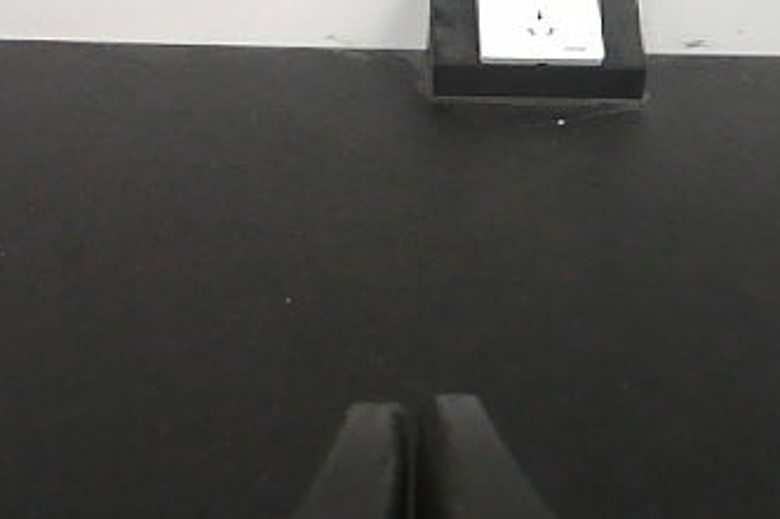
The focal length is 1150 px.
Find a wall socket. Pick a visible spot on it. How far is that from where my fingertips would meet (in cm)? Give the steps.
Where the fingertips would meet: pixel (414, 477), depth ~ 12.0 cm
Wall socket: pixel (539, 5), depth ~ 80.3 cm
Forward = object depth - fingertip depth = 80.3 - 12.0 = 68.3 cm
Right of the fingertips ~ 8.8 cm
Down from the fingertips ~ -15.7 cm
Straight-line distance = sqrt(forward**2 + right**2 + down**2) = sqrt(68.3**2 + 8.8**2 + (-15.7)**2) = 70.6 cm
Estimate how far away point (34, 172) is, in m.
0.671
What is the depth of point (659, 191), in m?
0.676
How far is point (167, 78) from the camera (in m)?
0.803
